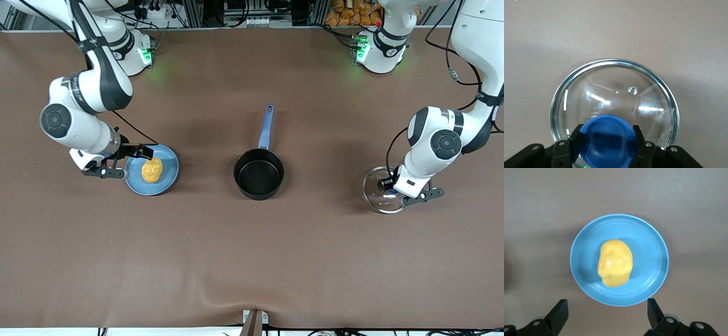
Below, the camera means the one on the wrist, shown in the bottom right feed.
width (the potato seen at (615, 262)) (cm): 6.3
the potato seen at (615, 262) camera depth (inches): 9.4
